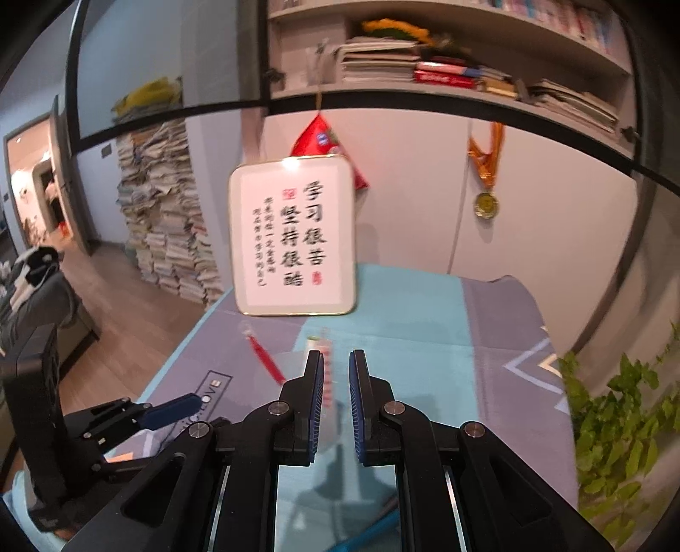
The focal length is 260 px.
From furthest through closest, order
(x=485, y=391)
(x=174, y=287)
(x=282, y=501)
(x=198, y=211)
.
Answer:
(x=174, y=287), (x=198, y=211), (x=485, y=391), (x=282, y=501)

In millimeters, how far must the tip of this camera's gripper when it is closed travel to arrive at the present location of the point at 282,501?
190

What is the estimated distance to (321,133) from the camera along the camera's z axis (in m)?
0.503

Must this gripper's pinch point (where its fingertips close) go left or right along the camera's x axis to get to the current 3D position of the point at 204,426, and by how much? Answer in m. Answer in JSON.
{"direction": "left", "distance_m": 0.043}

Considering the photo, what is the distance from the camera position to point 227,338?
0.371 meters

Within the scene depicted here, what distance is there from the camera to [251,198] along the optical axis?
36.8 cm

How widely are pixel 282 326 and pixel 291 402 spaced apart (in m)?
0.314

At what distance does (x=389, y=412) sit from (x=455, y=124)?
596mm

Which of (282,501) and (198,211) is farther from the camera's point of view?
(198,211)

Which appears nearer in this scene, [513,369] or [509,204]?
[513,369]

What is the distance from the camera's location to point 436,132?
472mm

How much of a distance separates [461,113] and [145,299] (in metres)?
1.731

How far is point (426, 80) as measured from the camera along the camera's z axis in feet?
1.377

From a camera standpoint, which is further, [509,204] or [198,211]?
[198,211]

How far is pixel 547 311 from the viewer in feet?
1.972

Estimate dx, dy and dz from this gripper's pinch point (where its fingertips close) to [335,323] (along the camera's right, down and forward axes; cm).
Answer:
(-0.5, 1.4, 26.6)

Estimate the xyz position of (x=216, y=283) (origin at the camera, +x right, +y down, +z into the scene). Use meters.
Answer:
(-0.540, -0.030, 1.082)

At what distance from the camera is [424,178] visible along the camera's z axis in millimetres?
548

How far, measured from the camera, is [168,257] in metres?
1.145

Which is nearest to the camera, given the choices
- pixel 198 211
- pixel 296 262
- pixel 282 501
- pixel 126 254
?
pixel 282 501

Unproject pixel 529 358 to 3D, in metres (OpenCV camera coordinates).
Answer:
(0.288, 0.103, 0.307)

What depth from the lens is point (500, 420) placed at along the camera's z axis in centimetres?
24.3

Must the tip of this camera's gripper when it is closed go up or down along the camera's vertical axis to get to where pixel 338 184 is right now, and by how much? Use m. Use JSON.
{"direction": "up", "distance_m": 0.191}

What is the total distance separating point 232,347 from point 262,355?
52 millimetres

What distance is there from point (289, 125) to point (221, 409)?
2.090ft

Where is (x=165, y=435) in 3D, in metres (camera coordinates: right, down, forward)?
(-0.211, 0.178, 0.233)

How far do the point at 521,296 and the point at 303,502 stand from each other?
1.624 ft
